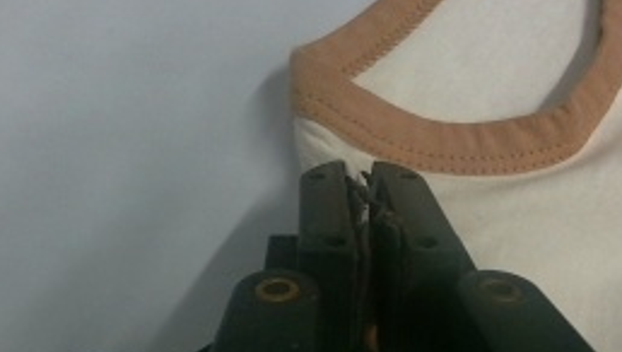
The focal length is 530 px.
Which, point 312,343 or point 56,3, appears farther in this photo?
point 56,3

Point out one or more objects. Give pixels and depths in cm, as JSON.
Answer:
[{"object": "baby bodysuit", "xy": [570, 201], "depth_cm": 11.6}]

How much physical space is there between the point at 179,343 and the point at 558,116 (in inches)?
3.79

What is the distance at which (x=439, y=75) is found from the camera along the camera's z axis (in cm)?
12.4

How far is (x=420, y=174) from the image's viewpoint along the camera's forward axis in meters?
0.10

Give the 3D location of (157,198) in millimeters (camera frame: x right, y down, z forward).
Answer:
(-32, 5, 108)

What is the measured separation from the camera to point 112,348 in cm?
9.8

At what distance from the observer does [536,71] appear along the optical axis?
0.417 ft

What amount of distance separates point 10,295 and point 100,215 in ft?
0.07

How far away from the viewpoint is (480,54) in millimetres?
127

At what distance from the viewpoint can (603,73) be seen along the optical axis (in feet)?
0.42

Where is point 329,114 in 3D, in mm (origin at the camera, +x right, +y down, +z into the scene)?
(3, -12, 99)

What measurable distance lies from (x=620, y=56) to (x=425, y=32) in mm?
49

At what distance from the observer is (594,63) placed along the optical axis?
128 mm

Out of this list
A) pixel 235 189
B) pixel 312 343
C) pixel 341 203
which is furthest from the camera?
pixel 235 189

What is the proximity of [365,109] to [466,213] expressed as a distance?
28 mm

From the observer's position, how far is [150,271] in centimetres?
10.3
